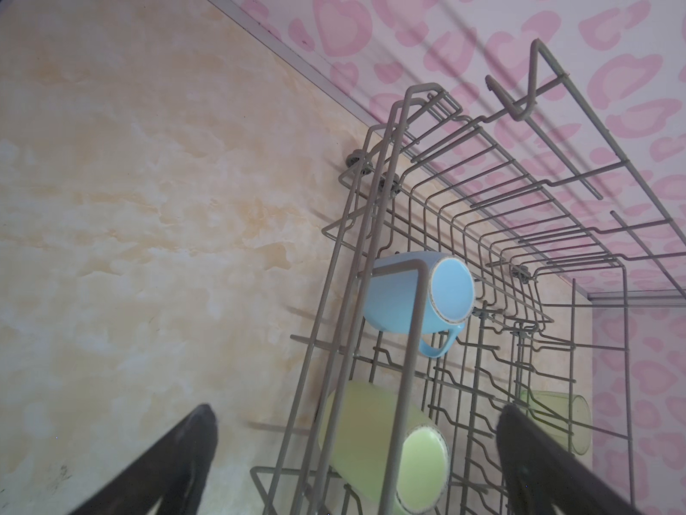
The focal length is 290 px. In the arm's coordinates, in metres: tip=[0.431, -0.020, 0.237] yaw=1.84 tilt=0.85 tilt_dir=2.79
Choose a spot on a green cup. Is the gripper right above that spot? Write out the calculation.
Green cup: at (368, 406)
Spot straight below the gripper: (222, 354)
Error right in the picture ≈ 0.113 m
Error up in the picture ≈ -0.044 m
Picture right, in the arm's axes = (cos(yaw), sin(yaw)) = (cos(1.84), sin(1.84)) = (-0.266, 0.964)
Picture up, in the arm's axes = (-sin(yaw), cos(yaw)) = (-0.964, -0.266)
Move = error right * picture right + error up * picture up = 0.113 * (-0.266, 0.964) + (-0.044) * (-0.964, -0.266) = (0.012, 0.121) m
New position = tip + move = (0.431, -0.020) + (0.012, 0.121) = (0.443, 0.101) m
Length of the move = sqrt(0.012^2 + 0.121^2) = 0.122 m
Lined up (within 0.02 m)? 0.122 >= 0.02, so no
